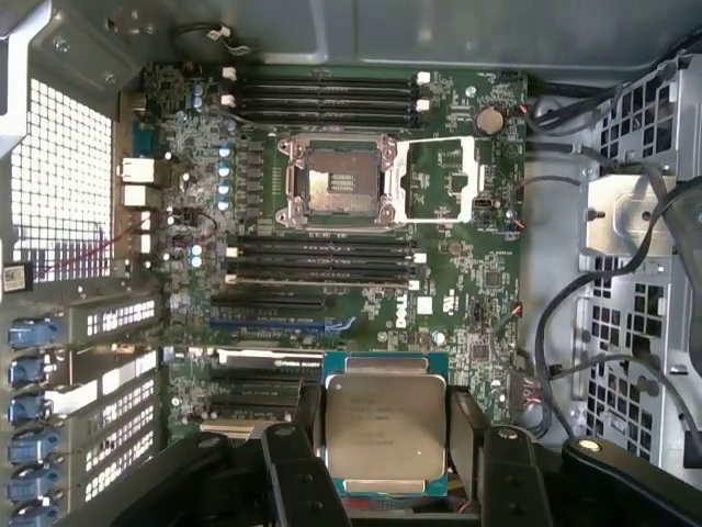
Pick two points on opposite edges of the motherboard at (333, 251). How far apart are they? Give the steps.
True span ≈ 28.7 cm
Opposite edges: (159, 251), (519, 251)
Span in the image = 519 - 159 = 360 px
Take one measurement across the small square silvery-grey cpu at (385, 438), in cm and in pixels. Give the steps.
True span ≈ 3.8 cm
Opposite edges: (385, 376), (385, 479)
Span in the image = 479 - 376 = 103 px
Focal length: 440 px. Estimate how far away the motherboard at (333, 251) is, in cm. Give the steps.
Depth = focal length · true span / span in the image = 440 · 28.7 / 360 = 35.1 cm
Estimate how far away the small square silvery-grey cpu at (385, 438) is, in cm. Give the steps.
Depth = focal length · true span / span in the image = 440 · 3.8 / 103 = 16.2 cm
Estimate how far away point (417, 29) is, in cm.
28.6
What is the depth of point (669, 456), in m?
0.27
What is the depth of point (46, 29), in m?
0.21
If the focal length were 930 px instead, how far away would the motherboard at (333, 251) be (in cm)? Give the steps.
Depth = focal length · true span / span in the image = 930 · 28.7 / 360 = 74.1 cm
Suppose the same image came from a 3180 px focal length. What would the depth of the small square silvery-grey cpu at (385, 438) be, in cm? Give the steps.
Depth = focal length · true span / span in the image = 3180 · 3.8 / 103 = 117.3 cm
